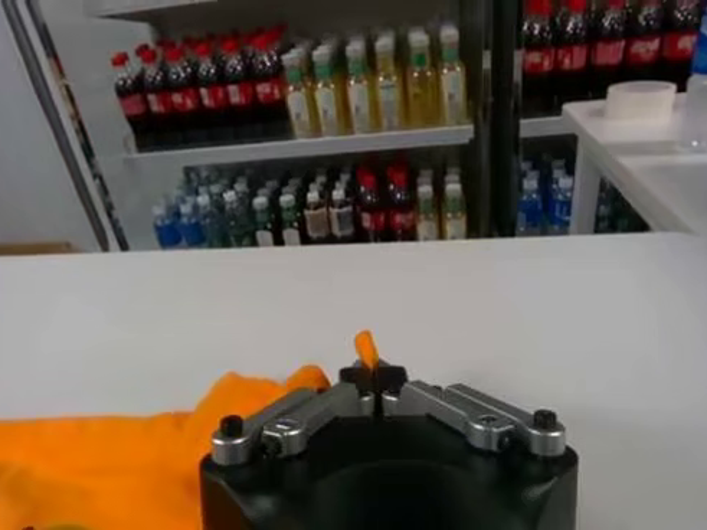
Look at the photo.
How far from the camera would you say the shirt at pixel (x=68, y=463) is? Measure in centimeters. Approximately 26.6 cm
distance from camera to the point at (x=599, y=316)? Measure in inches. Approximately 12.8 in
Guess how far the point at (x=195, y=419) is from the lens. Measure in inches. Approximately 10.9 in
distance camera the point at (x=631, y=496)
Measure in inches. Approximately 8.4 in
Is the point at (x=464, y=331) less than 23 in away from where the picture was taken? Yes
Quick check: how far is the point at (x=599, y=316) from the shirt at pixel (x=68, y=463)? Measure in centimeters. Approximately 34.4 cm
